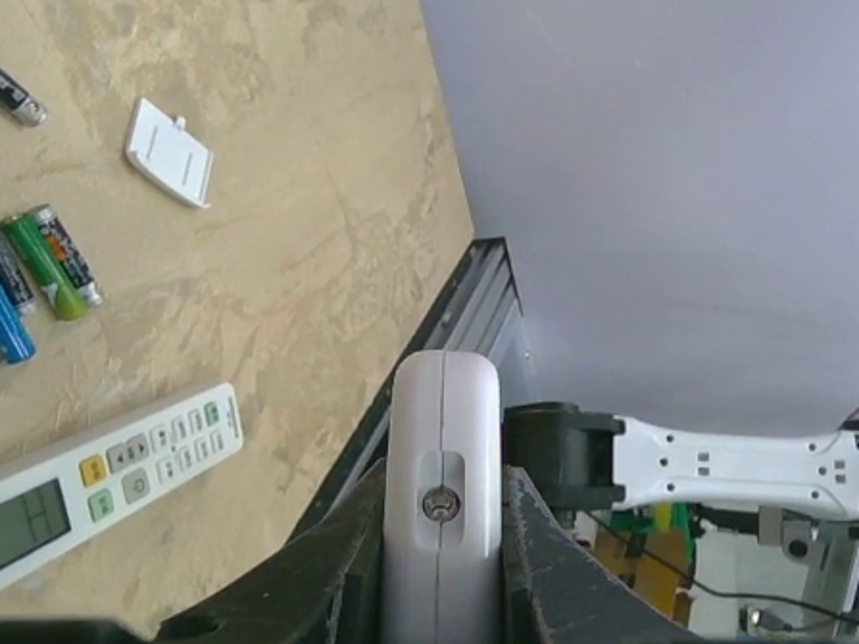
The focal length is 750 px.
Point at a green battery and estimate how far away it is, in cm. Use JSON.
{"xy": [22, 229], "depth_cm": 26.8}
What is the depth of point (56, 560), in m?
0.286
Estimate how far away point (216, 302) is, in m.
0.378
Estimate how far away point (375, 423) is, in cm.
53.4
